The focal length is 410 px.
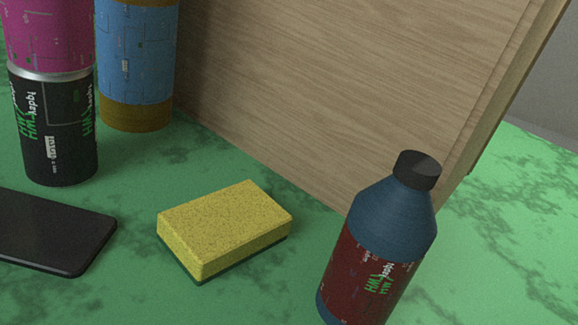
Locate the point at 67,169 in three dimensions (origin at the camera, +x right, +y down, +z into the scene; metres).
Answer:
(-0.211, 0.007, 0.394)

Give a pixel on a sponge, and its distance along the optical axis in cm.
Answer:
(222, 230), 36.7 cm

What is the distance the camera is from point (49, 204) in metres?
0.377

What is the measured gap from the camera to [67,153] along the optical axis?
38.4cm

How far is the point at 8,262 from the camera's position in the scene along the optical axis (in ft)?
1.073

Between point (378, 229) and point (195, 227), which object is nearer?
point (378, 229)

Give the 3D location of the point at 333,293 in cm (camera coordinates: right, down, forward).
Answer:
(3.5, 10.5, 33.2)

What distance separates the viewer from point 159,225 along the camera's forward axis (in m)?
0.370

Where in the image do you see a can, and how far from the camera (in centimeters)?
(55, 126), 36.4 centimeters

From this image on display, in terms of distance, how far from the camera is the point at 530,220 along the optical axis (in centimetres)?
54.4

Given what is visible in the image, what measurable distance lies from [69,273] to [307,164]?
25.8 centimetres

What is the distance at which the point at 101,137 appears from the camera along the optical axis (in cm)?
48.8

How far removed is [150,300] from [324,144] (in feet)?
0.755

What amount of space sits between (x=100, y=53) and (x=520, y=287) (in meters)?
0.521

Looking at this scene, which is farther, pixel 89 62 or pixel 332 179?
pixel 332 179

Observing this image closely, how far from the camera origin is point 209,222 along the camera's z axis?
372 millimetres

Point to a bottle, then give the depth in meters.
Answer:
(380,244), 0.284 meters

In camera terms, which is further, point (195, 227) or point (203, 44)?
point (203, 44)

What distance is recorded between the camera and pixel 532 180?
0.636 m

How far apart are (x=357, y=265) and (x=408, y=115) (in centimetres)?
15.3
